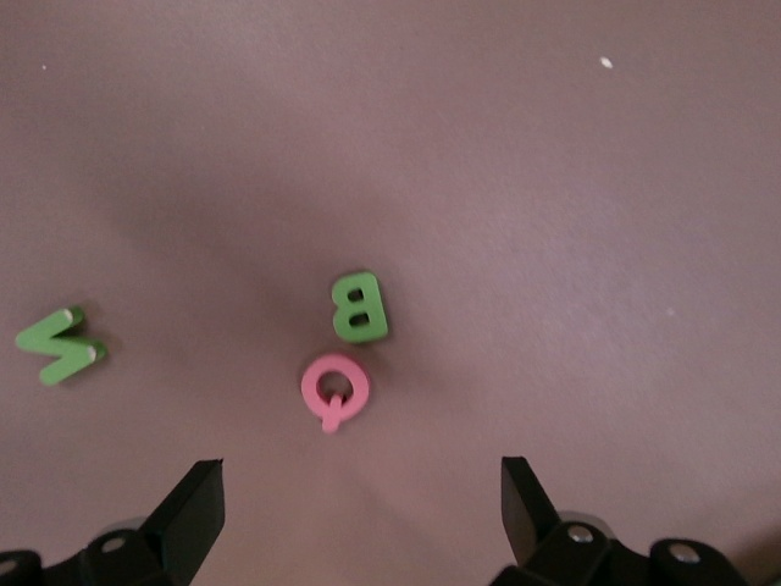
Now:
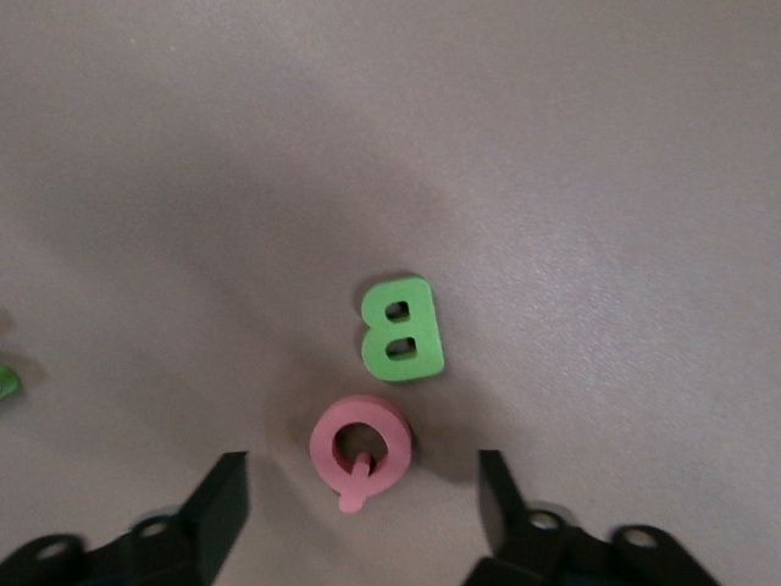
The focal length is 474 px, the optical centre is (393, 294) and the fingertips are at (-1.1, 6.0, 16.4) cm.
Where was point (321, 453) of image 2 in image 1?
[309, 392]
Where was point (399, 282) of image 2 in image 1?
[356, 276]
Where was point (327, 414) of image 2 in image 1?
[312, 365]
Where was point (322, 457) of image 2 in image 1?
[309, 394]
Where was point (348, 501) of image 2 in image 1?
[328, 424]
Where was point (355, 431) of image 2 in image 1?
[331, 375]
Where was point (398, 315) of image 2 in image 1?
[356, 298]
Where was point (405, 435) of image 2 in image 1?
[365, 378]
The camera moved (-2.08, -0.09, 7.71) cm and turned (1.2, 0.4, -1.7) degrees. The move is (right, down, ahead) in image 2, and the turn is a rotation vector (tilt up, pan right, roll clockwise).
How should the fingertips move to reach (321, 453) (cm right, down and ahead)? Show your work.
In image 1: (309, 392)
Lens distortion: small
Corrected for the turn = (309, 392) rotated by (-1.2, -0.4, 1.7) degrees = (302, 400)
Parallax in y = 400 − 453 = -53 px
Pixels from centre = 400 − 294 = 106 px
Depth = (focal length × move down − pixels from centre × move ahead) / parallax = (474 × (-0.09) − 106 × 7.71) / (-53) = (-42.66 − 817.26) / (-53) = -859.92 / (-53) = 16.2 cm
Right of the camera = (x − centre x) × depth / focal length = (321 − 393) × 16.2 / 474 = -2.5 cm
Down from the camera = (y − centre y) × depth / focal length = (453 − 294) × 16.2 / 474 = 5.4 cm
From the fingertips = (right, down, depth) − fingertips = (-2.5, 5.4, 16.2) − (-1.1, 6.0, 16.4) = (-1.4, -0.6, -0.2) cm
Between the fingers? yes
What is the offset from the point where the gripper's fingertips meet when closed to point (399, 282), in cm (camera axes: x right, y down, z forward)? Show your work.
In image 1: (356, 276)
Lens distortion: small
Corrected for the turn = (356, 276) rotated by (-1.2, -0.4, 1.7) degrees = (353, 285)
Parallax in x = 353 − 399 = -46 px
Pixels from centre = 353 − 393 = -40 px
Depth = (focal length × move right − pixels from centre × move ahead) / parallax = (474 × (-2.08) − (-40) × 7.71) / (-46) = (-985.92 − (-308.4)) / (-46) = -677.52 / (-46) = 14.7 cm
Right of the camera = (x − centre x) × depth / focal length = (399 − 393) × 14.7 / 474 = 0.2 cm
Down from the camera = (y − centre y) × depth / focal length = (282 − 294) × 14.7 / 474 = -0.4 cm
From the fingertips = (right, down, depth) − fingertips = (0.2, -0.4, 14.7) − (-1.1, 6.0, 16.4) = (1.3, -6.4, -1.7) cm
Between the fingers? no
